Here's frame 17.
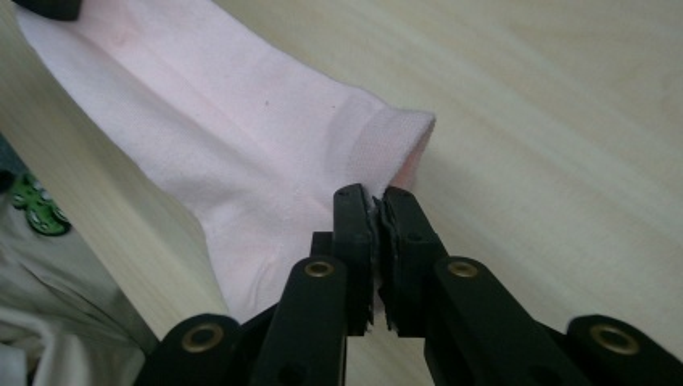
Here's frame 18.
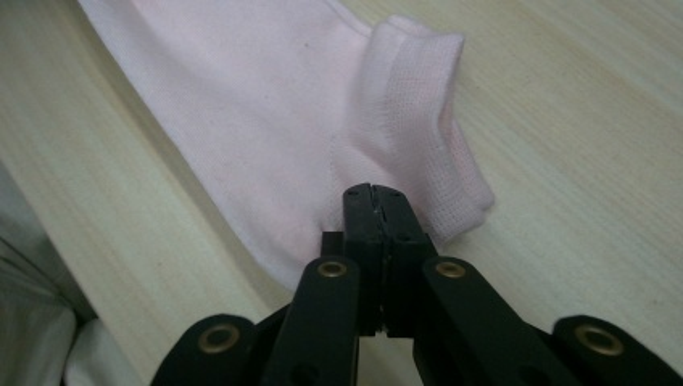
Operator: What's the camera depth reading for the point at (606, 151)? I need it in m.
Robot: Approx. 0.118m
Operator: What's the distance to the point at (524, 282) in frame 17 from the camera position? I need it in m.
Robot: Approx. 0.151m
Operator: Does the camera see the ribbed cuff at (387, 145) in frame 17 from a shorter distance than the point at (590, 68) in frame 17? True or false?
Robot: True
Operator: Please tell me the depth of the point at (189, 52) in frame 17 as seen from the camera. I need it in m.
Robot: Approx. 0.129m
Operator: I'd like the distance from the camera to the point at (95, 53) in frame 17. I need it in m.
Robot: Approx. 0.132m
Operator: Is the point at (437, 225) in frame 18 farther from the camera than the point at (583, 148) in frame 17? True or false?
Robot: False
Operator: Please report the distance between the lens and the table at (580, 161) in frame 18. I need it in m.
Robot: Approx. 0.117m
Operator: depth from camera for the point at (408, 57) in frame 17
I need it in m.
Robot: Approx. 0.189m
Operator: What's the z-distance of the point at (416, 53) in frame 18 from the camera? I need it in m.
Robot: Approx. 0.098m
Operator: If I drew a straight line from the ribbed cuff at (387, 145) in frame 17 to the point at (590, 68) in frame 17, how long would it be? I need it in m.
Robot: Approx. 0.145m
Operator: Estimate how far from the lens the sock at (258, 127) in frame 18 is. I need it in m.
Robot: Approx. 0.107m
